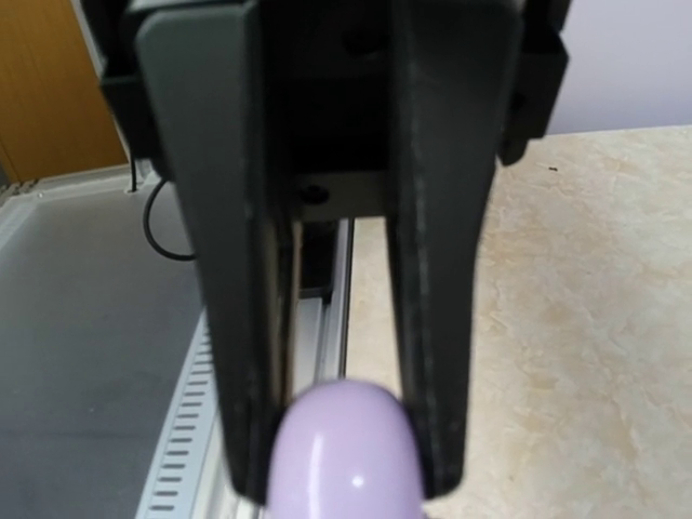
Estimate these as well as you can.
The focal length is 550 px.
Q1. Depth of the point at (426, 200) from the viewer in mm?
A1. The point at (426, 200) sits about 77 millimeters away.

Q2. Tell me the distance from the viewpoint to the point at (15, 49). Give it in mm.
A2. Maybe 983 millimeters.

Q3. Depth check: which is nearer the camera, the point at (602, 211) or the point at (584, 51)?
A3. The closer one is the point at (602, 211).

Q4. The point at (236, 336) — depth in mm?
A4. It's roughly 75 millimeters from the lens.

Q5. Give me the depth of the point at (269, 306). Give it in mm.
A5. It's 81 millimeters away.

